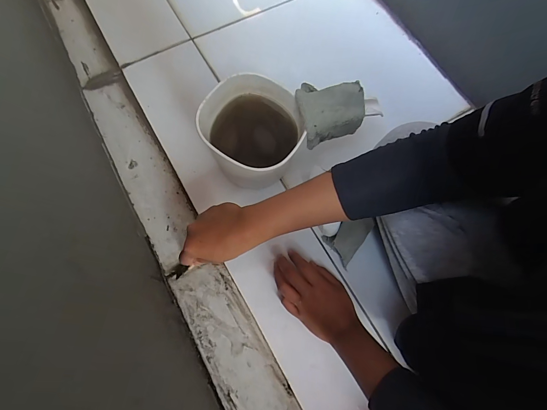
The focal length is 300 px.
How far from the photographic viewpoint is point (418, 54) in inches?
24.45

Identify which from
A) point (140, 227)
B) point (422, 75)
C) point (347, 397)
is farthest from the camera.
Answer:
point (422, 75)

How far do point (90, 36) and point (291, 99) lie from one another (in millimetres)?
457

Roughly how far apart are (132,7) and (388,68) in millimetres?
550

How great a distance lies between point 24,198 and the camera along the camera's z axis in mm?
428

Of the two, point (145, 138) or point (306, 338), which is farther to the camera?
point (145, 138)

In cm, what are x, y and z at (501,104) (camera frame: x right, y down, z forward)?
(20.7, -9.2, 27.1)

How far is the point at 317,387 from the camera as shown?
41.8 centimetres

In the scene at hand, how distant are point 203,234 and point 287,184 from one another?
192mm

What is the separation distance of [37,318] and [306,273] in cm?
35.1

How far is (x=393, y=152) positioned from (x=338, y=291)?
0.20 meters

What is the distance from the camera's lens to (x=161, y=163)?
52.3 cm

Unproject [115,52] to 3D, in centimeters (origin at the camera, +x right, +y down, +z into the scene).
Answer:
(-30.6, -29.5, 57.8)

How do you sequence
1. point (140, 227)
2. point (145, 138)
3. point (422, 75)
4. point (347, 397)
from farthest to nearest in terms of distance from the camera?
1. point (422, 75)
2. point (145, 138)
3. point (140, 227)
4. point (347, 397)

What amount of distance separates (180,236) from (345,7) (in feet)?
1.94

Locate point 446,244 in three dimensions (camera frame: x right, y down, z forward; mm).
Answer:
(198, 45, 341)

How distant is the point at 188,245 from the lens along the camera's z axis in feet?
1.25

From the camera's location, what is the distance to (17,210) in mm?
412

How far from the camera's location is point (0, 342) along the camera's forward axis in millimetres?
346

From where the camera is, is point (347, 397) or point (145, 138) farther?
point (145, 138)

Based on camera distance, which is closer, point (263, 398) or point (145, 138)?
point (263, 398)

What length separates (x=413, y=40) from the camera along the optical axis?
0.62 metres

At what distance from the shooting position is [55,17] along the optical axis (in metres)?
0.61
